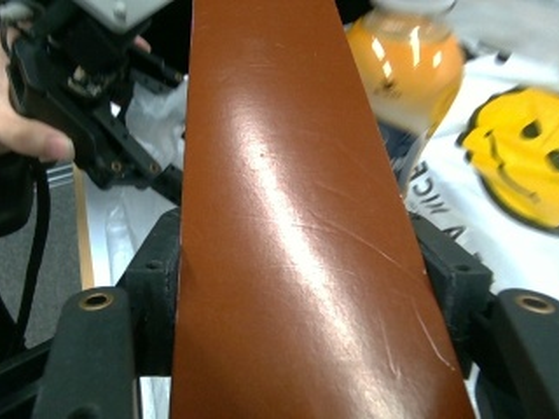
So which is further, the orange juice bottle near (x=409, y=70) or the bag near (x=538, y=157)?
The bag sits farther back.
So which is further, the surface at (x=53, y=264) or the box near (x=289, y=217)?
The surface at (x=53, y=264) sits farther back.
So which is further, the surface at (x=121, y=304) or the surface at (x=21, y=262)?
The surface at (x=21, y=262) sits farther back.
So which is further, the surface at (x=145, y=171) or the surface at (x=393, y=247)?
The surface at (x=145, y=171) sits farther back.
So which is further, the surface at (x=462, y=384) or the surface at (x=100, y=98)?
The surface at (x=100, y=98) sits farther back.
